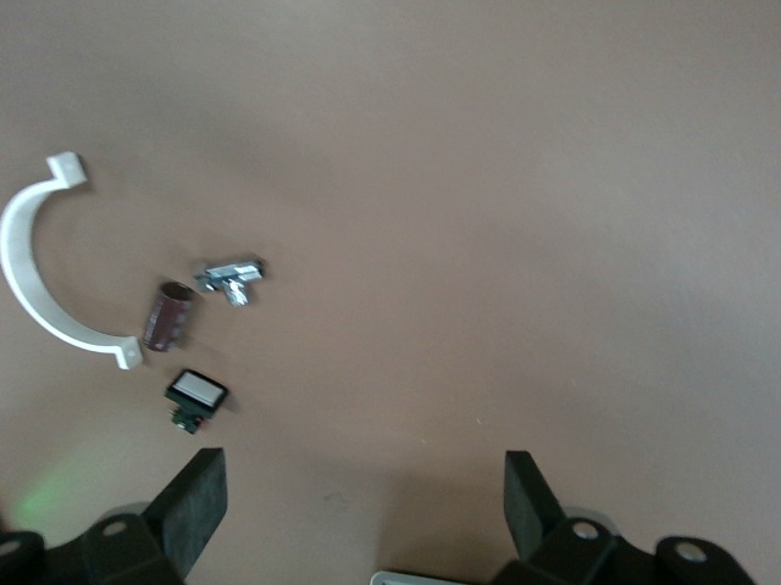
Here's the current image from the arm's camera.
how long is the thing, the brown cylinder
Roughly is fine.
7 centimeters

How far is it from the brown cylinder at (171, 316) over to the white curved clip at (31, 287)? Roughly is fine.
14 centimeters

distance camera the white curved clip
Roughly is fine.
44 centimeters

